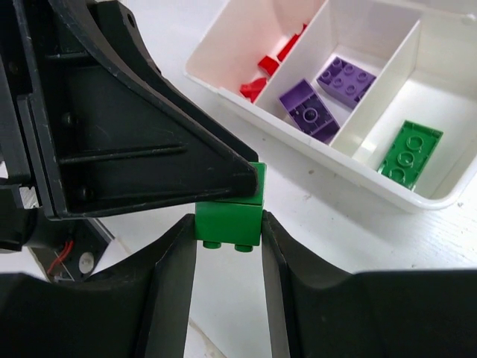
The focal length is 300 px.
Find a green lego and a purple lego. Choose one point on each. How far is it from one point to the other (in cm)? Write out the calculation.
Green lego: pixel (405, 162), depth ≈ 25.3 cm
Purple lego: pixel (346, 82), depth ≈ 28.3 cm
Difference across the image ≈ 8.8 cm
Depth difference = 28.3 - 25.3 = 3.0 cm
Straight-line distance = √(difference across the image² + depth difference²) = √(8.8² + 3.0²) = 9.3 cm
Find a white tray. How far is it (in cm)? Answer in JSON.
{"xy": [419, 48], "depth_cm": 25.0}
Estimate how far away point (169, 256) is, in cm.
9.0
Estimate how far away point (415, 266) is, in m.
0.24
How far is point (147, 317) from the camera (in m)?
0.07
